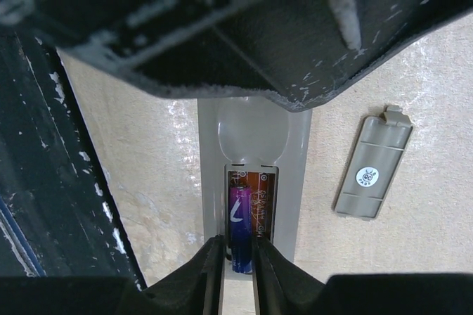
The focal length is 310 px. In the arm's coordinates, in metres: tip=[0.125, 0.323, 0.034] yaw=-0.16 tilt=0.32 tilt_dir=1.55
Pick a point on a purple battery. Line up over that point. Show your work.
Purple battery: at (240, 193)
Going straight down, the gripper lands at: (238, 227)
Gap right in the image ≈ 0.001 m
Gap up in the image ≈ 0.019 m
Image right, in the arm's axes = (cos(yaw), sin(yaw)) = (cos(-0.16), sin(-0.16)) = (0.987, -0.159)
Image up, in the arm's axes = (-sin(yaw), cos(yaw)) = (0.159, 0.987)
Move = gap right * image right + gap up * image up = 0.001 * (0.987, -0.159) + 0.019 * (0.159, 0.987) = (0.004, 0.019) m
New position = tip + move = (0.125, 0.323) + (0.004, 0.019) = (0.129, 0.342) m
Length of the move = sqrt(0.004^2 + 0.019^2) = 0.019 m
Lined up before the move (within 0.02 m)? 0.019 < 0.02, so yes
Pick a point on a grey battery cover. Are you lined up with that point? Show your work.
Grey battery cover: at (384, 135)
Going straight down, the gripper lands at: (238, 227)
Gap right in the image ≈ 0.069 m
Gap up in the image ≈ 0.041 m
Image right, in the arm's axes = (cos(yaw), sin(yaw)) = (cos(-0.16), sin(-0.16)) = (0.987, -0.159)
Image up, in the arm's axes = (-sin(yaw), cos(yaw)) = (0.159, 0.987)
Move = gap right * image right + gap up * image up = 0.069 * (0.987, -0.159) + 0.041 * (0.159, 0.987) = (0.075, 0.029) m
New position = tip + move = (0.125, 0.323) + (0.075, 0.029) = (0.200, 0.352) m
Length of the move = sqrt(0.075^2 + 0.029^2) = 0.080 m
Lined up (within 0.02 m)? 0.080 >= 0.02, so no
